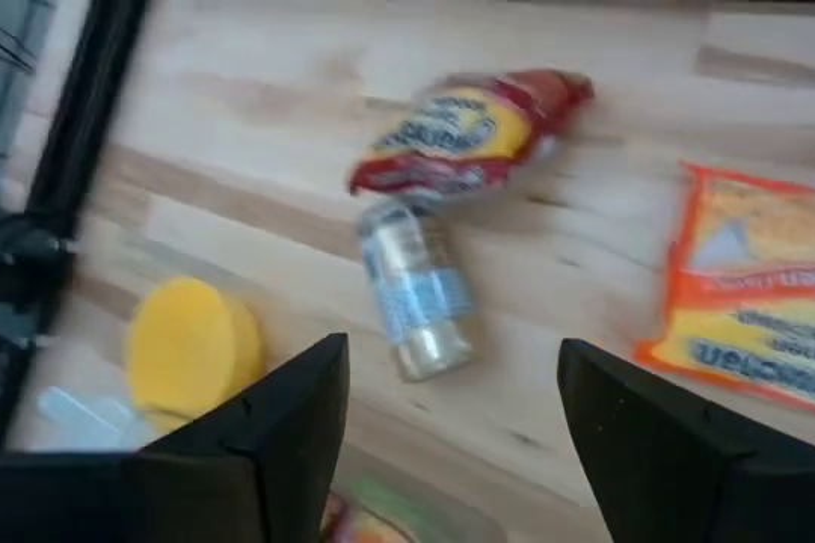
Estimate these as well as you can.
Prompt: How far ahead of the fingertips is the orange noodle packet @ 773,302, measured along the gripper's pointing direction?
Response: about 5.1 in

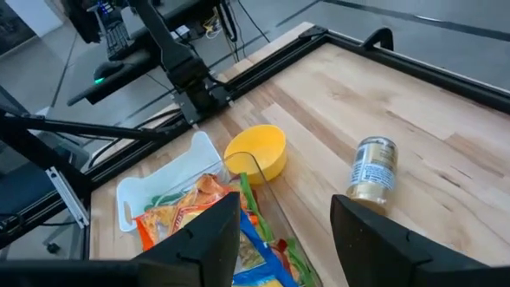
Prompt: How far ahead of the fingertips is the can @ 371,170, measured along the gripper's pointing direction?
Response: about 9.8 in

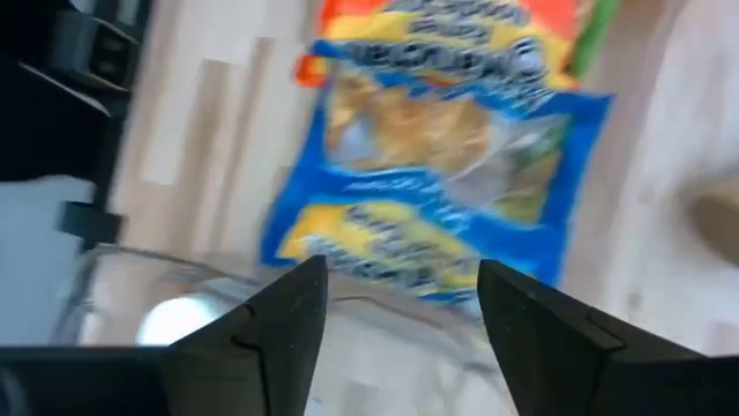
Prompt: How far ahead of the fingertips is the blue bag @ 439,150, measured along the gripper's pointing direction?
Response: about 2.3 in

